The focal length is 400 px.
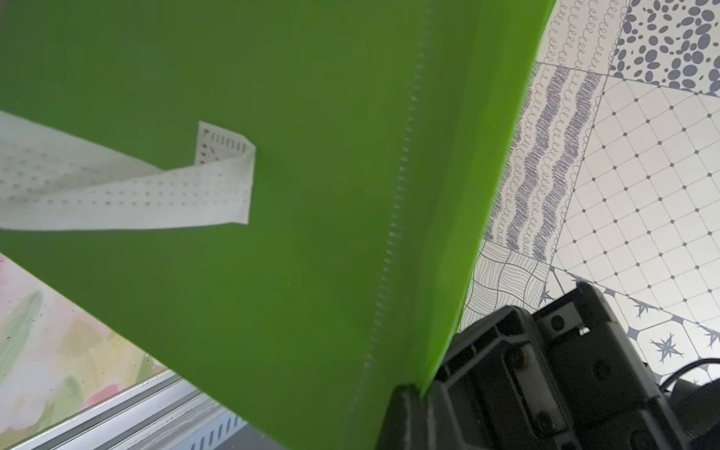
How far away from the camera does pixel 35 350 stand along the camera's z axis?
0.314 metres

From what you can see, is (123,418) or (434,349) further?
(123,418)

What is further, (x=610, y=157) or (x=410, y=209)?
(x=610, y=157)

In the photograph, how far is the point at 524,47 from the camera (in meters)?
0.078

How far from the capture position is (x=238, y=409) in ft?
0.438

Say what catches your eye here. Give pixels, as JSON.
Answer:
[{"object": "white strap handle", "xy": [101, 192]}]

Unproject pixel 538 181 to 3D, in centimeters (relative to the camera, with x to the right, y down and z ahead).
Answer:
(35.6, -8.2, 74.8)

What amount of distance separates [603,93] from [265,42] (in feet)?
2.424

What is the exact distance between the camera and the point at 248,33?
11.8 cm

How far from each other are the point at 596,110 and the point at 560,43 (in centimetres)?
13.9

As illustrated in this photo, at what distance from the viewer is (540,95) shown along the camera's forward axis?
72.2cm

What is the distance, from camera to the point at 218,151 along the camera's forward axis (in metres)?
0.128

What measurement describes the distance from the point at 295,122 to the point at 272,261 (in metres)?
0.038

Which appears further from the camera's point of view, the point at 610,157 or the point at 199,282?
the point at 610,157

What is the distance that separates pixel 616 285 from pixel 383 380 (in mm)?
757

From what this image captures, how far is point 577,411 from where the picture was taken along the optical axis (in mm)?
144

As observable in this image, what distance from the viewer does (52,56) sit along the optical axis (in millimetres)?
189

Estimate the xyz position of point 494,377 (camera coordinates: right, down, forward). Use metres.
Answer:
(0.050, 0.052, 0.149)
